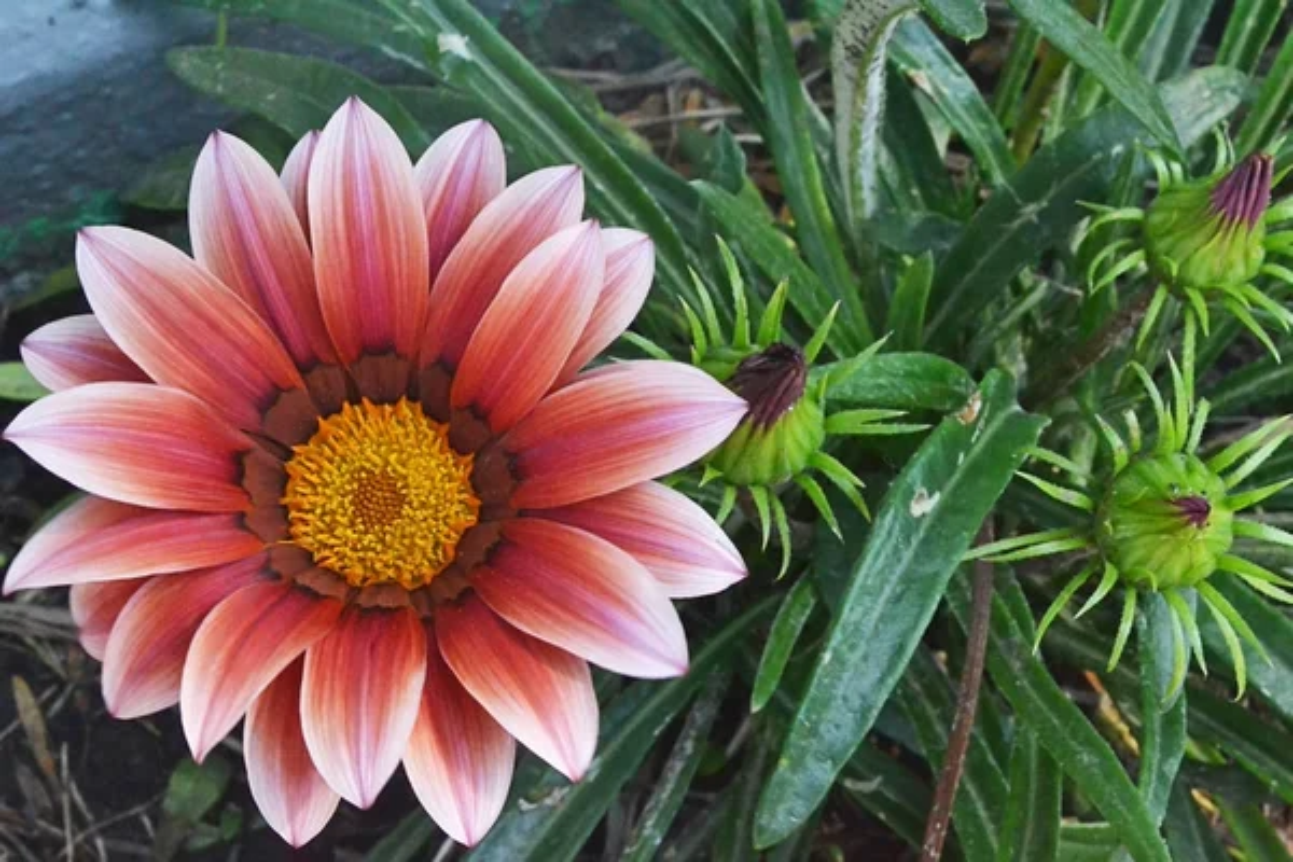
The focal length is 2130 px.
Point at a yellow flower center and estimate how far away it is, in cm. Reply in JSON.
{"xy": [380, 494], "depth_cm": 25.4}
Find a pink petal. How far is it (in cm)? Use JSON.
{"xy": [367, 235], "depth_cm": 23.8}
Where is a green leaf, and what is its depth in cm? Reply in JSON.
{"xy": [893, 595], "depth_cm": 25.3}
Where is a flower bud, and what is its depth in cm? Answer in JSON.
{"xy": [1164, 522], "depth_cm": 23.2}
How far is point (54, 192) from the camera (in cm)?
32.6
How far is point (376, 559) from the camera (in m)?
0.251
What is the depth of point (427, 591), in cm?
25.1
